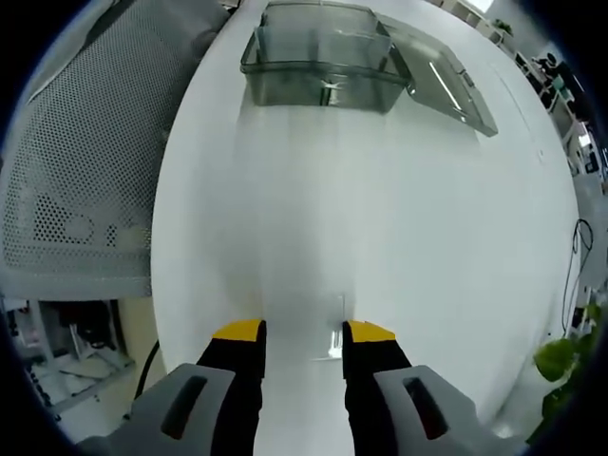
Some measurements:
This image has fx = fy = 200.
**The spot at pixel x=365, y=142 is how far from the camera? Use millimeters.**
133 millimeters

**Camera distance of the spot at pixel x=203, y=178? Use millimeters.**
128 millimeters

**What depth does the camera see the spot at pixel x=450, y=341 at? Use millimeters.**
116 millimeters

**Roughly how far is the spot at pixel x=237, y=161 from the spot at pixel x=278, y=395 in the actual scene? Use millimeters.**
173 millimeters

